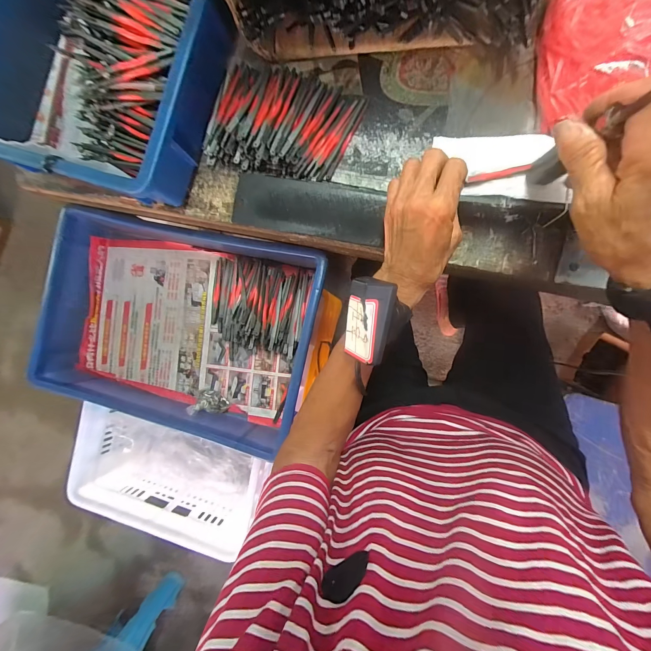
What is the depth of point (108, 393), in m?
0.393
